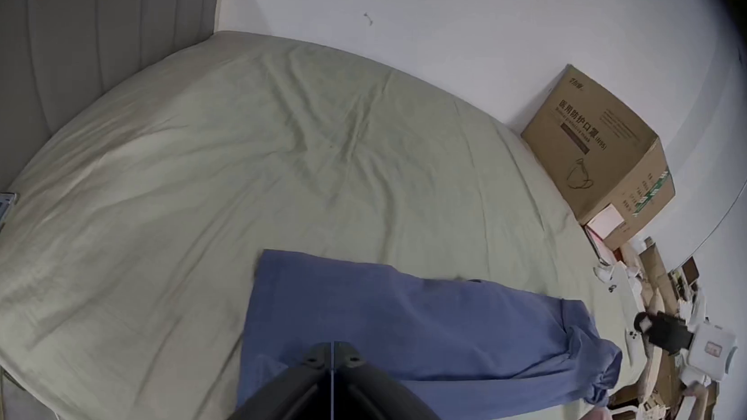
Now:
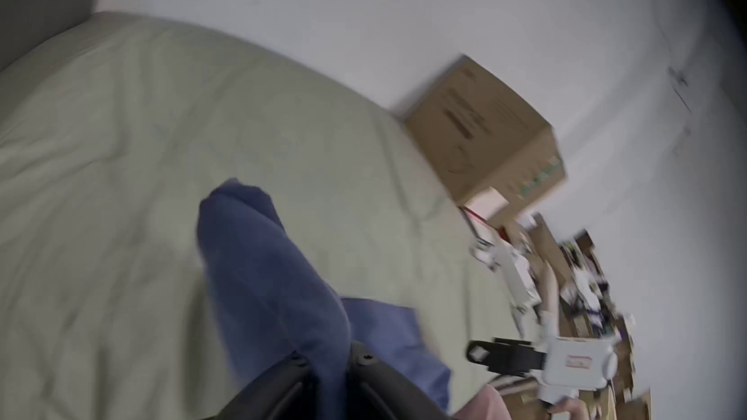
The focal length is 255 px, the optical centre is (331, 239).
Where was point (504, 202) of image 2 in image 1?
[621, 220]
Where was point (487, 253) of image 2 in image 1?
[607, 273]
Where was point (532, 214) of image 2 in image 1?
[643, 237]
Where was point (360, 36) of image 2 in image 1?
[475, 52]
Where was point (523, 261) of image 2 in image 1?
[637, 284]
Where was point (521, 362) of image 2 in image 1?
moved
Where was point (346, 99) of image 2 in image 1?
[471, 115]
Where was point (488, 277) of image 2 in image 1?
[608, 297]
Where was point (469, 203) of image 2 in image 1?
[590, 221]
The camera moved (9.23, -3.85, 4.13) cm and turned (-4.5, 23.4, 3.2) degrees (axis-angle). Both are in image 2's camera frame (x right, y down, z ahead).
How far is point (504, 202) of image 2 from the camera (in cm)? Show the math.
In image 1: (621, 220)
Lens distortion: too large to triangulate
Estimated depth ≈ 95.0 cm
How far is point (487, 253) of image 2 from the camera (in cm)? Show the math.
In image 1: (607, 273)
Lens distortion: too large to triangulate
Estimated depth ≈ 75.9 cm
